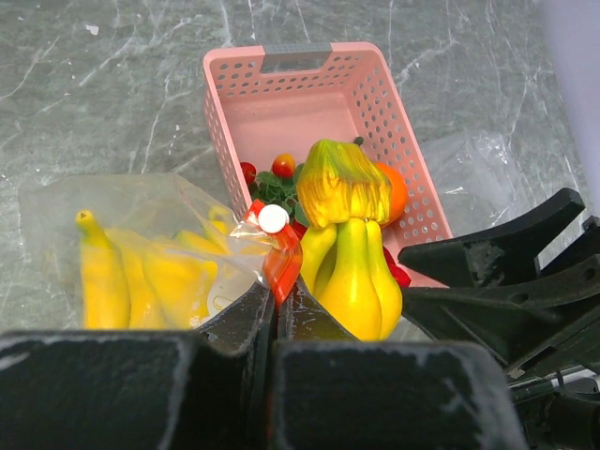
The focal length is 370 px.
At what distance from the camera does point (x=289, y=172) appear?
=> Roughly 15 in from the viewpoint.
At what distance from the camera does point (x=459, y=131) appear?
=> Roughly 22 in from the viewpoint.
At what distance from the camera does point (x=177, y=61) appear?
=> Roughly 16 in from the viewpoint.
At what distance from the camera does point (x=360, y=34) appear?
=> Roughly 21 in from the viewpoint.
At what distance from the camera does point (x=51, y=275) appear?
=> Roughly 13 in from the viewpoint.
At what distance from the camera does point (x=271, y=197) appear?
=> Roughly 15 in from the viewpoint.
